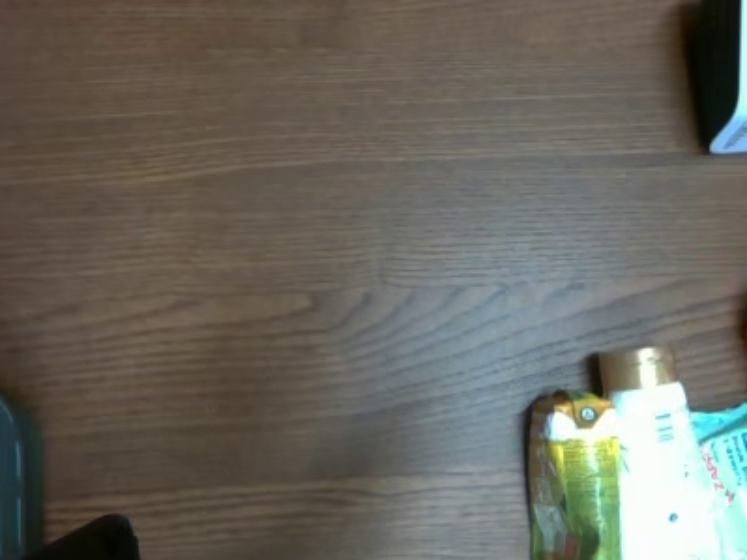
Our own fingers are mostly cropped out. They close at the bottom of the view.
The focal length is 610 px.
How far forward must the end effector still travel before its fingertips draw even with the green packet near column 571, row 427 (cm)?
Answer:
22.9cm
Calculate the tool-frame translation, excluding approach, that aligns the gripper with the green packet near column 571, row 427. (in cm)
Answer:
right 7.3cm; down 13.6cm
